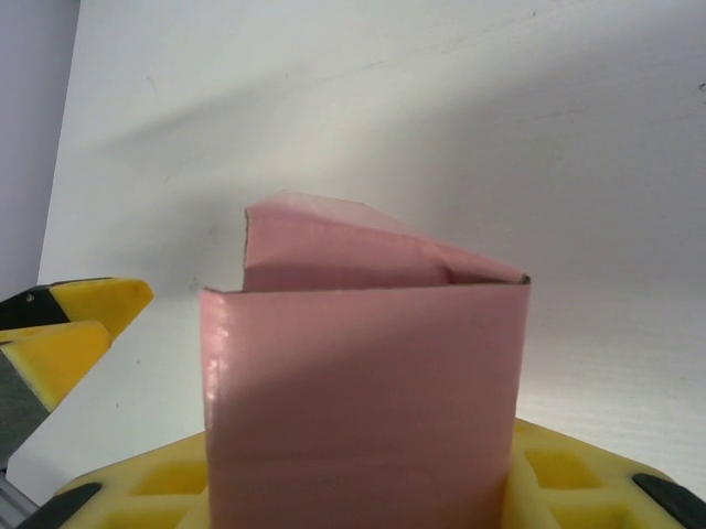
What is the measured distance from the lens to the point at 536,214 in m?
0.225

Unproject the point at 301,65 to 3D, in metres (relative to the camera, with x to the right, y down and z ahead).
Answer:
(-0.043, -0.158, 0.342)

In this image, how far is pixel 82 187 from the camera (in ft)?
1.799

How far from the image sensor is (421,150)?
10.58 inches

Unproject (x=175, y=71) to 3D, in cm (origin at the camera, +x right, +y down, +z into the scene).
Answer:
(-19.0, -20.4, 45.2)

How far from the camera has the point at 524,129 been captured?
234 millimetres

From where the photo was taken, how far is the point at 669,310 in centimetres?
18.8

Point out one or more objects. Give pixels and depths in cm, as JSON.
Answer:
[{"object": "box", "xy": [364, 386], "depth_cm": 5.7}, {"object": "folded panel", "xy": [353, 248], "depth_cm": 5.9}]

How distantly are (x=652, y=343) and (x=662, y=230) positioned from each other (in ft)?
0.167

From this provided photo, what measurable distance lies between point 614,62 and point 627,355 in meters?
0.144

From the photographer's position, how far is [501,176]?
0.238 metres

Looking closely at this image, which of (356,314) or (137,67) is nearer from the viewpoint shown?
(356,314)

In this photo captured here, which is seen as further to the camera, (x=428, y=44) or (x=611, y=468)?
(x=428, y=44)

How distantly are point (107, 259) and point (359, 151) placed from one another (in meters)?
0.346

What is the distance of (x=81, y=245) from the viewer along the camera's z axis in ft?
1.730

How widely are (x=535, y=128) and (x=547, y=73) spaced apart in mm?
31

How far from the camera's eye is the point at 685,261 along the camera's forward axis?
0.187m

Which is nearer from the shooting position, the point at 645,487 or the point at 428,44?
the point at 645,487
